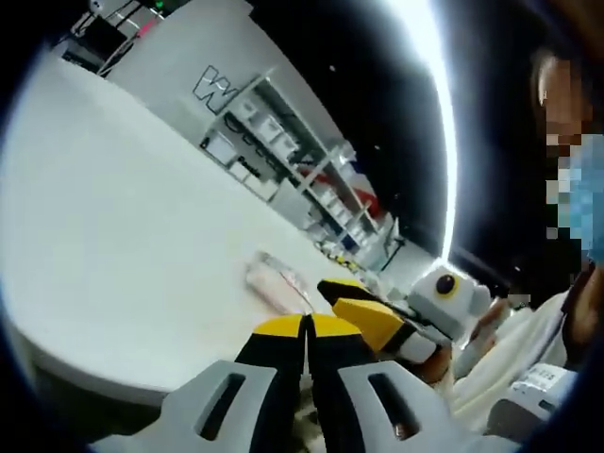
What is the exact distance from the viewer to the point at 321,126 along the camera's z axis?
3.850m

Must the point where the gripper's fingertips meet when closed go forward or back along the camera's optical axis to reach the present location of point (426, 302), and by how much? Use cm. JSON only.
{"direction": "forward", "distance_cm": 4.8}

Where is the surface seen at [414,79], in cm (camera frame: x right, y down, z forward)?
(144.4, -195.5, 184.5)

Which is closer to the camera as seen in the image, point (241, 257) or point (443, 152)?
point (241, 257)

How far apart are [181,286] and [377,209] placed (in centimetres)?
629.0

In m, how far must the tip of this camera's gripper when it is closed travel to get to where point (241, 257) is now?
0.115

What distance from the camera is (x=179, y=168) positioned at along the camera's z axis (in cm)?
31.1

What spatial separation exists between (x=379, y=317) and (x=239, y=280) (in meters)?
0.117

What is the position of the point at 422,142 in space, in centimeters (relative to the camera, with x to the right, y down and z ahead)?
(198.3, -144.3, 280.4)

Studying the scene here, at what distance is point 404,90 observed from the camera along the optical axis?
2131 millimetres

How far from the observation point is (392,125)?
2.976 m

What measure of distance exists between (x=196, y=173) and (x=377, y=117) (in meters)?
3.545

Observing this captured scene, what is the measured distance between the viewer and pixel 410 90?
2063 millimetres

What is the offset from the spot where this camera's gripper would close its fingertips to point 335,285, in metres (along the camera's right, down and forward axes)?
(0.023, -0.009, 0.011)

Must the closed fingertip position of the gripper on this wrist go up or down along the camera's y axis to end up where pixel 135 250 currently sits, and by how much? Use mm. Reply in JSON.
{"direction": "up", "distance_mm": 37}

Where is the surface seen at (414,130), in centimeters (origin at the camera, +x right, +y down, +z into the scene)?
(180.4, -159.3, 271.9)

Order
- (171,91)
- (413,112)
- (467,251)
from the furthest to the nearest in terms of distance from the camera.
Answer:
(467,251), (413,112), (171,91)

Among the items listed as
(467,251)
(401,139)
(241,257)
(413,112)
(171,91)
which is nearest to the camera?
(241,257)

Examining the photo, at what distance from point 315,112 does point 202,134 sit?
2248 mm

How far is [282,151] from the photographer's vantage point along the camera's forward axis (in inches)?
115.28

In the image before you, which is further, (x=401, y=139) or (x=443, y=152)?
(x=401, y=139)

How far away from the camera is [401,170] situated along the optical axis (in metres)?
3.911

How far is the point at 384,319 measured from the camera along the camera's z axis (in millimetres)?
112

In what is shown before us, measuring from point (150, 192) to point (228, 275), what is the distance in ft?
0.369

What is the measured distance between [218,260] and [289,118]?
10.988 ft

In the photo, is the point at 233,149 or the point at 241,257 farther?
the point at 233,149

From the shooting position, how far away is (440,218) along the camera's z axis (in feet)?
13.757
